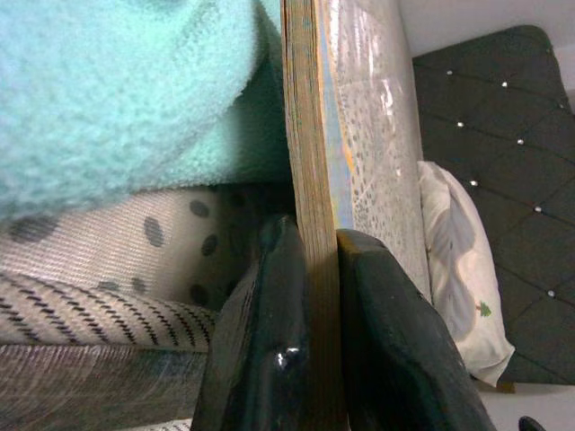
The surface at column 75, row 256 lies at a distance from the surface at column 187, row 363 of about 3.9 cm.
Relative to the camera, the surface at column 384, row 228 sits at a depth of 51.2 cm.
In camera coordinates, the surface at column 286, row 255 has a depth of 7.4 cm.
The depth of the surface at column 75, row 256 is 8.4 cm.
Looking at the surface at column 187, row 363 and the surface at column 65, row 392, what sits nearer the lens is the surface at column 65, row 392.
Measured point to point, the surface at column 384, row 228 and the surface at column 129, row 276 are 45.1 cm apart.
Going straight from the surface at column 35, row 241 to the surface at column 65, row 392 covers 3.2 cm.
